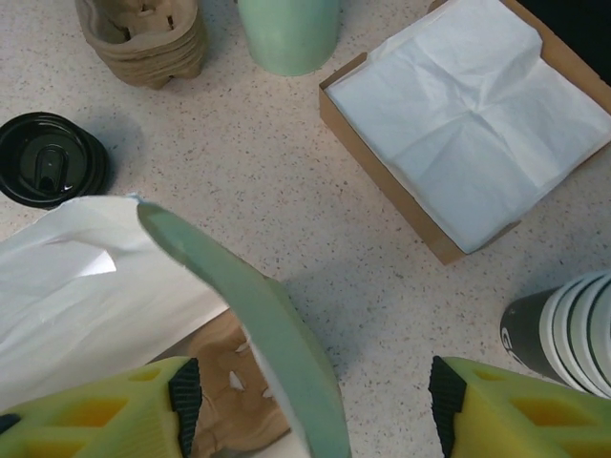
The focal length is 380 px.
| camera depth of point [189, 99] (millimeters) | 418 |
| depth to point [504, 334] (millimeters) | 329 |
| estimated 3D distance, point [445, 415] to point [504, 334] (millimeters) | 290 |
